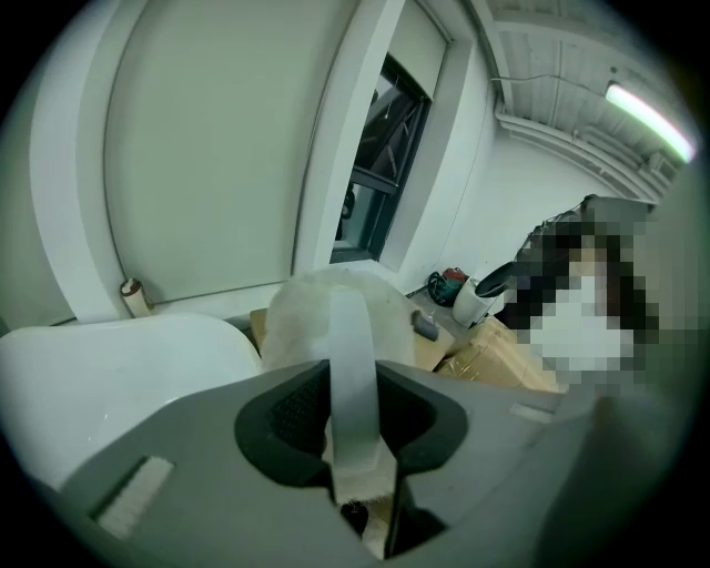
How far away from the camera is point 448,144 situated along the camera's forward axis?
88.6 cm

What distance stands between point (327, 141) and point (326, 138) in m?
0.02

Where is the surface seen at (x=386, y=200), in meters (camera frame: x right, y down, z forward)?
(0.299, -0.689, 1.325)

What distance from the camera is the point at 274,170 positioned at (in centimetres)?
56.8

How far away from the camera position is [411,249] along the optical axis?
4.366ft

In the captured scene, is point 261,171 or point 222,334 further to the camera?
point 261,171

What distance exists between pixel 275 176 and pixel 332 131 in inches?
11.29

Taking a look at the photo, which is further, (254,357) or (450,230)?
(450,230)

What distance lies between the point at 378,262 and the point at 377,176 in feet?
2.44

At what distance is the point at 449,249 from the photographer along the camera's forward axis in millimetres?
2083

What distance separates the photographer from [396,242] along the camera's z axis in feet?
4.49

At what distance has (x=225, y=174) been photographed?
462mm

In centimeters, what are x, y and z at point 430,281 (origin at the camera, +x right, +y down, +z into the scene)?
(115.0, 0.3, 227.9)

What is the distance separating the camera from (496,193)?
165.9 centimetres

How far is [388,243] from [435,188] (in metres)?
0.59

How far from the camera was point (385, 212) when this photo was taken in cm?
136.5

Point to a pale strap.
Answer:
(351, 366)
